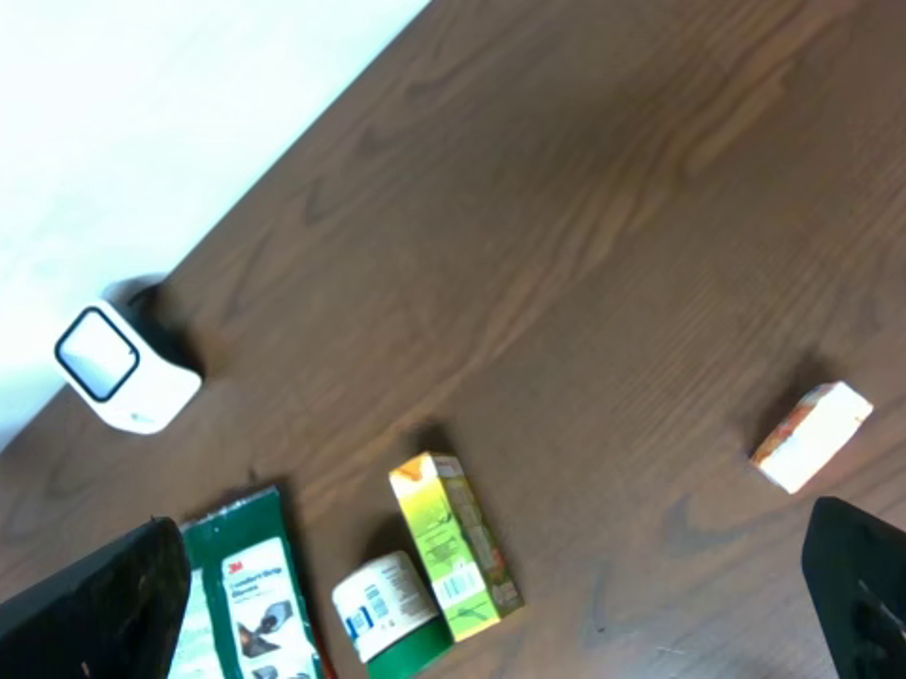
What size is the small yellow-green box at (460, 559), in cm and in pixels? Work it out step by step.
Actual size ≈ 13.0 cm
Endpoints: (415, 459), (491, 626)
Size in pixels = √((491 − 415)² + (626 − 459)²) = 183 px
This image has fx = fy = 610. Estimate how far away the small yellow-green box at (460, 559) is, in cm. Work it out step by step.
Depth = focal length × actual size / size in pixels = 610 × 13.0 / 183 = 43.3 cm
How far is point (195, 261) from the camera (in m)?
0.69
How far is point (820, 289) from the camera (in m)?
0.44
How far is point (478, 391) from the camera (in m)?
0.53
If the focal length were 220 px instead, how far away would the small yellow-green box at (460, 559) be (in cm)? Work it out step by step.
Depth = focal length × actual size / size in pixels = 220 × 13.0 / 183 = 15.6 cm
